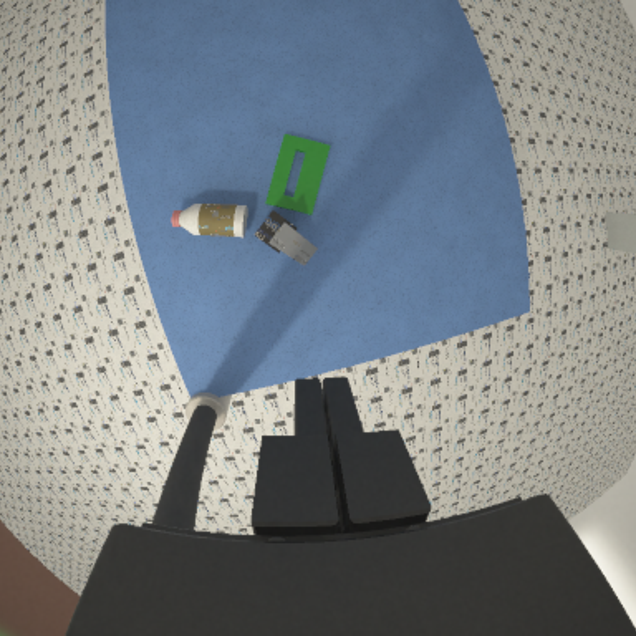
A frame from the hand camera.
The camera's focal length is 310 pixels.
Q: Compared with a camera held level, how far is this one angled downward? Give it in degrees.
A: 73
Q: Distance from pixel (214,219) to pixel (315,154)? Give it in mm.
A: 209
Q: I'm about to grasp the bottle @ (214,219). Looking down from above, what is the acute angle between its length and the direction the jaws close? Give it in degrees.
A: 7
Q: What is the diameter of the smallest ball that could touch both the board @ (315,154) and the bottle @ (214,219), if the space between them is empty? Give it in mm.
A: 32
